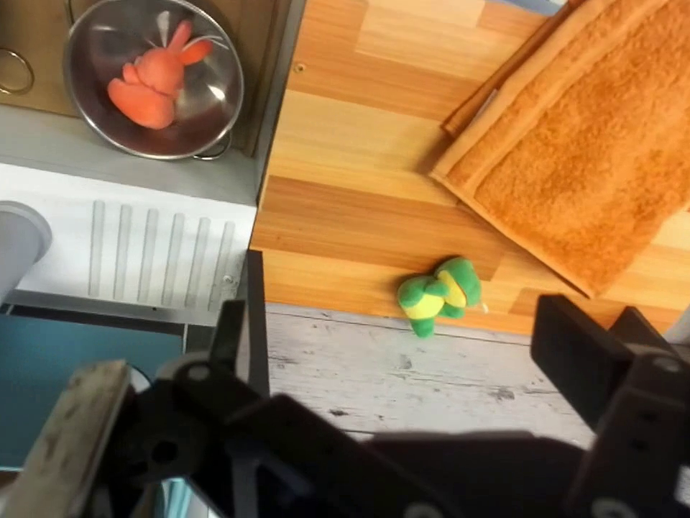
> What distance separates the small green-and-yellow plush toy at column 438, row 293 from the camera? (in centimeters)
About 40.7 cm
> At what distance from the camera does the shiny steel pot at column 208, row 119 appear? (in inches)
About 15.4 in
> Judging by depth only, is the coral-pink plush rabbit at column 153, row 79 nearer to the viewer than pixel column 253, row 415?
Nope
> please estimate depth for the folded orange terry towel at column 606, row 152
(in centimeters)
About 36.4 cm
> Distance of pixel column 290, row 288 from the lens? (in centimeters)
About 41.3 cm
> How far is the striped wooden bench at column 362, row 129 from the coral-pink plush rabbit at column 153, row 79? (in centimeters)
About 15.7 cm
